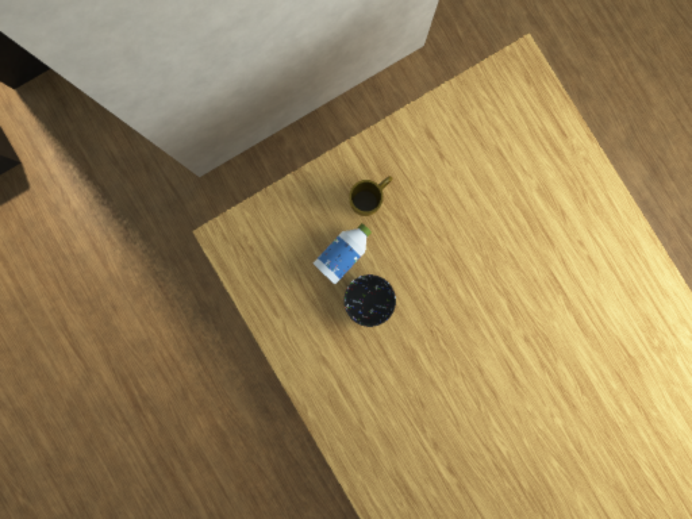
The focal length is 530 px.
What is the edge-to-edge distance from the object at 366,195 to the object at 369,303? 12.5 cm.
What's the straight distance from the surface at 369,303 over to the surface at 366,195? 23.8 cm.
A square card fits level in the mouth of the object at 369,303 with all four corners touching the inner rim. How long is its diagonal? 10.6 cm.
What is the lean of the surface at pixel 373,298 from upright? 90 deg.
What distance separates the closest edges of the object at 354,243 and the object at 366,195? 1.5 cm.
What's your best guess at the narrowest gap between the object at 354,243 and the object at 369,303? 2.3 cm.
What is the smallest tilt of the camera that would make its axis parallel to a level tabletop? 87 deg.
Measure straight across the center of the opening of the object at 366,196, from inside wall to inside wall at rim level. 6.1 cm.
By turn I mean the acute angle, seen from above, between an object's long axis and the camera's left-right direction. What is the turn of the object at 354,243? 47 deg.
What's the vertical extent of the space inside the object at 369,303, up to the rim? 4.2 cm.
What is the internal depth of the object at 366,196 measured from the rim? 7.9 cm.
